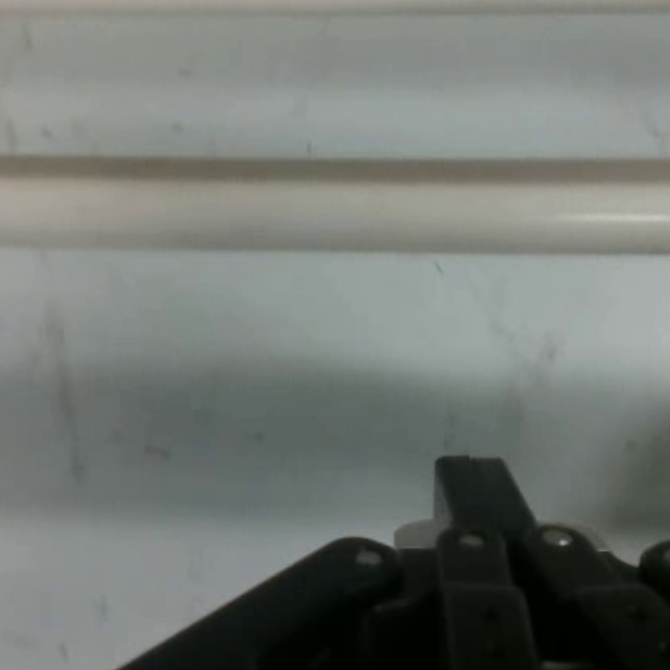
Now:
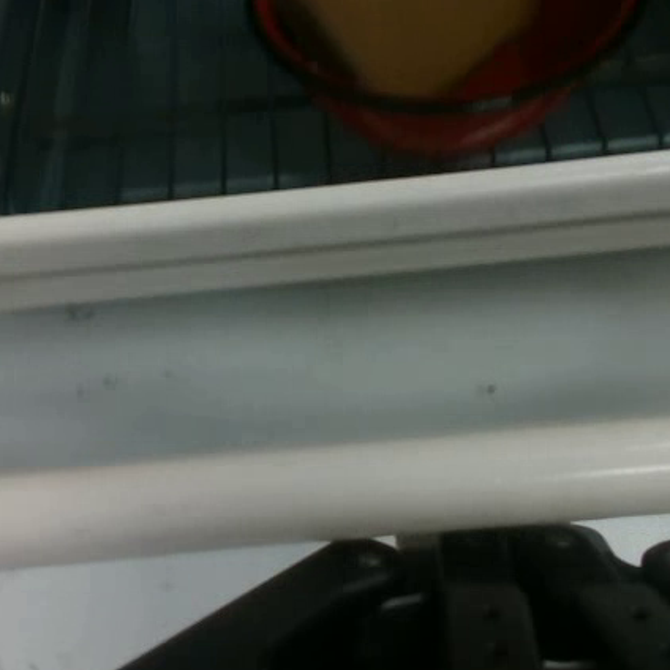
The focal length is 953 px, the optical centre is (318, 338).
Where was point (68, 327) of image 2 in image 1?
out of view
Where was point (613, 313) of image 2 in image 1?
out of view
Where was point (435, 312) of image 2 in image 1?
out of view
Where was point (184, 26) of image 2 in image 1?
out of view
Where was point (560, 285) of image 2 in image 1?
out of view
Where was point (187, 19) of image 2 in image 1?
out of view
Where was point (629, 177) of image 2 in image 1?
out of view
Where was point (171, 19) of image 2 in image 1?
out of view
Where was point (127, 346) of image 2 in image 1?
out of view
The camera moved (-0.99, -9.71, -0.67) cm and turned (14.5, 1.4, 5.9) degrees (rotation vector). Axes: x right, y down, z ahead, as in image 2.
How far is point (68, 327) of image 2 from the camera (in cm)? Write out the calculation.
Match in image 1: out of view, so can't triangulate
Depth: about 43.9 cm
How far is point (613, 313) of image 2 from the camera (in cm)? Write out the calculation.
Match in image 1: out of view, so can't triangulate
Depth: about 41.2 cm
